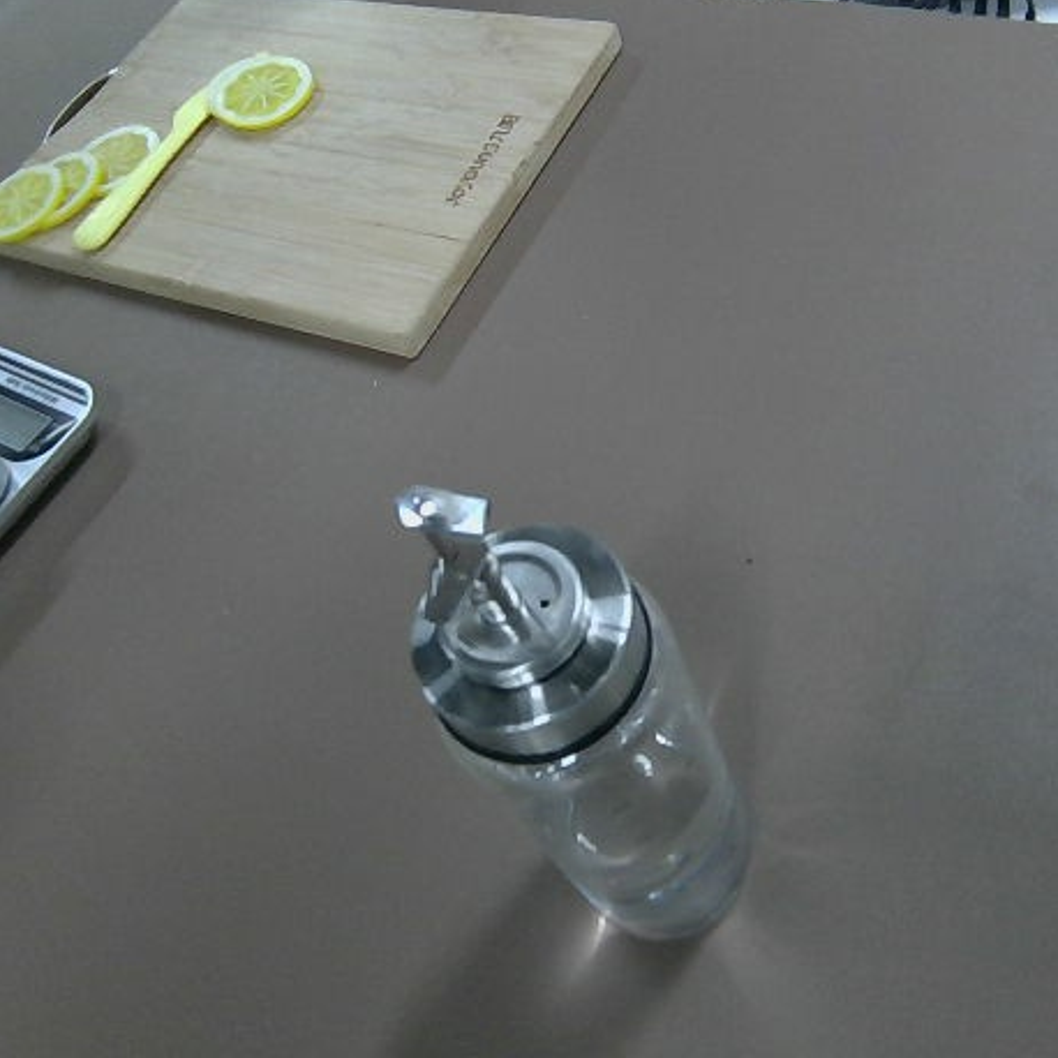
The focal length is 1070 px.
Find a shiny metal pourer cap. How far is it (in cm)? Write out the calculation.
Position in the image: (530, 636)
Opposite edges: (518, 530), (544, 759)
Span in the image = sqrt((544 - 518)**2 + (759 - 530)**2) = 230 px
Real span ~ 5.0 cm
Depth = focal length * real span / span in the image = 1070 * 5.0 / 230 = 23.3 cm
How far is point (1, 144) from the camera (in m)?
0.70
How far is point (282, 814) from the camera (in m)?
0.40
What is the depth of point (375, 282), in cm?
52.6
